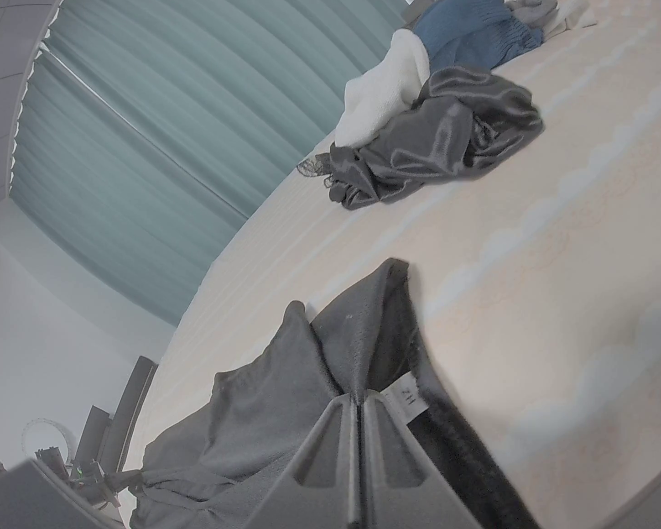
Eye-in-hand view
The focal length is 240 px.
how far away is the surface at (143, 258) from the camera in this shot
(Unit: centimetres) Looks like 175.1 centimetres.
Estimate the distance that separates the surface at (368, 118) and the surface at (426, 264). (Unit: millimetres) Just about 195 millimetres.
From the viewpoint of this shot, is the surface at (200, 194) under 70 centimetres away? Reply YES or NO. NO
